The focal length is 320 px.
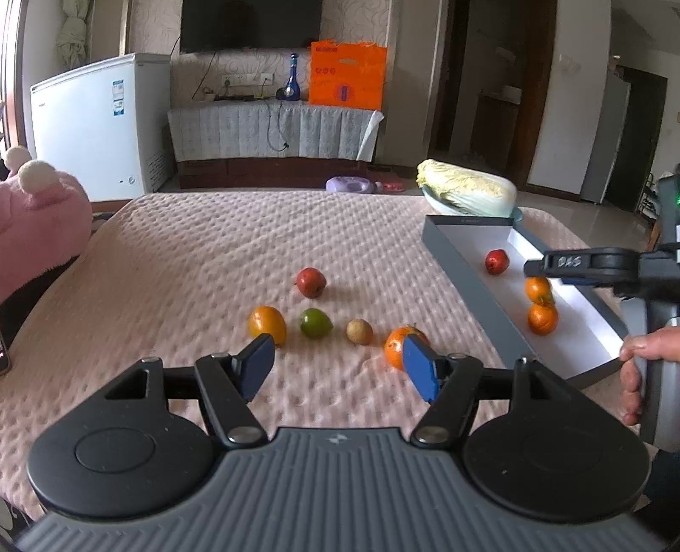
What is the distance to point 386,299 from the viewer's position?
34.7 centimetres

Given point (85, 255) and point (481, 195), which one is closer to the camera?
point (85, 255)

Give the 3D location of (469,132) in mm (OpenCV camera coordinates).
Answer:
(1533, -1572, 3282)

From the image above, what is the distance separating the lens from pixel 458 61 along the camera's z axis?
2781 millimetres

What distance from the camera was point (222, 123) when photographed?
5.229 ft

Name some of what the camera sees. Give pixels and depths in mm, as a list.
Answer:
- napa cabbage [467, 191]: 536 mm
- orange box [347, 74]: 1508 mm

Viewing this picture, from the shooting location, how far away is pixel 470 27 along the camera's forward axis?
2527mm

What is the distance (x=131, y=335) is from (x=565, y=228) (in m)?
0.817

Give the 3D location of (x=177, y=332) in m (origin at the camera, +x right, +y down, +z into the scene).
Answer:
(-0.156, 0.065, 0.274)

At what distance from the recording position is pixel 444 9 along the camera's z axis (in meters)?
1.569

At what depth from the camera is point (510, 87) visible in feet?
8.175

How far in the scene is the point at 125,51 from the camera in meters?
1.452

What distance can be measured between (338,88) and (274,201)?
4.441 feet

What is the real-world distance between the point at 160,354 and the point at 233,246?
197mm

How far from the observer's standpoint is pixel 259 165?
5.749 feet

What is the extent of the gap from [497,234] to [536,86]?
2540 mm

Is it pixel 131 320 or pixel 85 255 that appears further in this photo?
pixel 85 255

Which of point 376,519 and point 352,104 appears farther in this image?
point 352,104
